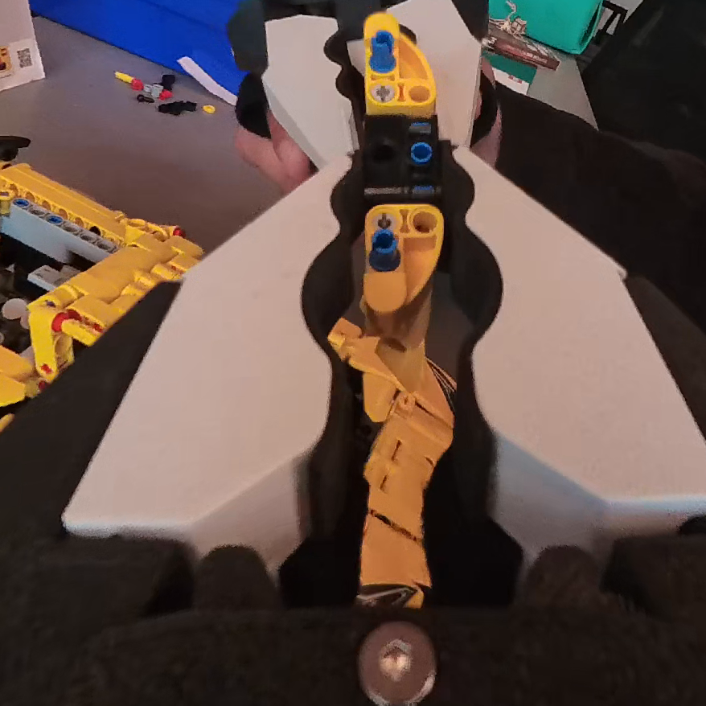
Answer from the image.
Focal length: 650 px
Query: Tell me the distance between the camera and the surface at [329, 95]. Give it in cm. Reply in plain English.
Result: Approximately 17.5 cm.
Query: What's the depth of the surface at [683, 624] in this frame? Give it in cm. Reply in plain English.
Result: It's roughly 6.0 cm from the lens.
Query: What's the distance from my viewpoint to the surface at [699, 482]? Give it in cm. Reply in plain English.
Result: It's roughly 6.9 cm from the lens.
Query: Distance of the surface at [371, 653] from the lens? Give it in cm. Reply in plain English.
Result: Looks like 5.7 cm.
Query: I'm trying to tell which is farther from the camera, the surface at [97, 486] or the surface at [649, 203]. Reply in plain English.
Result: The surface at [649, 203] is further away.
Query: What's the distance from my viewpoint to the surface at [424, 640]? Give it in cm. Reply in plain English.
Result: 5.8 cm or so.
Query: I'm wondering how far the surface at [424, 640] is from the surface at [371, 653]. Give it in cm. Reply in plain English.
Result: ~0.4 cm
